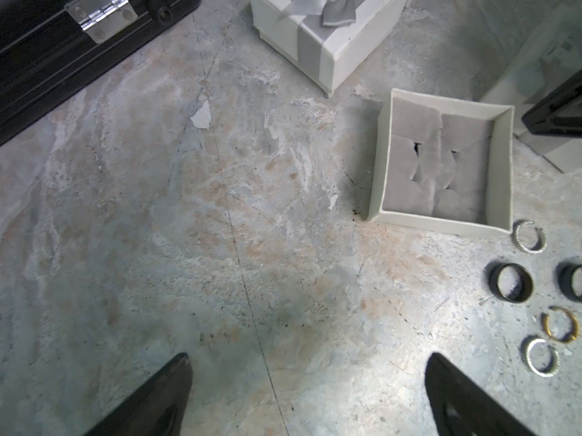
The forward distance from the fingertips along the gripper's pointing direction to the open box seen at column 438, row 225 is 68mm.
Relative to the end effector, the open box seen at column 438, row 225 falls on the right.
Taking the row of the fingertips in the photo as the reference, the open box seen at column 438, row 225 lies above it.
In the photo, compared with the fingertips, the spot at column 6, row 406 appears lower.
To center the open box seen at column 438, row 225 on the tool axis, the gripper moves 78mm to the right and 20mm up.
